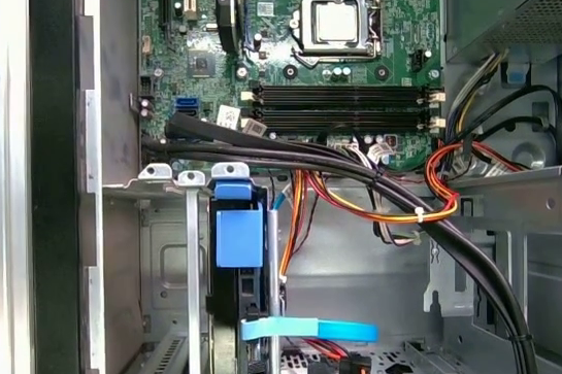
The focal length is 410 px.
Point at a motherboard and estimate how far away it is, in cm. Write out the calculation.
Location: (277, 53)
Endpoints: (140, 68), (440, 68)
Size in pixels = 440 - 140 = 300 px
True size ≈ 24.6 cm
Depth = focal length × true size / size in pixels = 410 × 24.6 / 300 = 33.6 cm
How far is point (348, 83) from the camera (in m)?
0.332
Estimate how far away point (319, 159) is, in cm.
26.5
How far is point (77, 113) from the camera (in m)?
0.170
